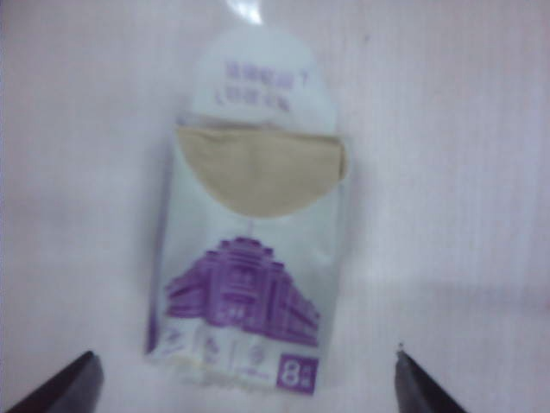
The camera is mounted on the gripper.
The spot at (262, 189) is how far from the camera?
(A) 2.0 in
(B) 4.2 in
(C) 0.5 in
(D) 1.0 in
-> B
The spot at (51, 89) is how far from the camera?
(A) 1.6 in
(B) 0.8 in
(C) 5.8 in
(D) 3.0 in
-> C
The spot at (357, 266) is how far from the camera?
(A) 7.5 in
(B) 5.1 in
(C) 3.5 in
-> B
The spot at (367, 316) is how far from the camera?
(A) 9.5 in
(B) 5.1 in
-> B
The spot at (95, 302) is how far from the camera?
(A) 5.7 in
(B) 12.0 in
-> A
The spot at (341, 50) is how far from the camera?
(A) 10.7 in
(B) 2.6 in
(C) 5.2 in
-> C
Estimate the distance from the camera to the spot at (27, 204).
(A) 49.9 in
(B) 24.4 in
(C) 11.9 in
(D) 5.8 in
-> D
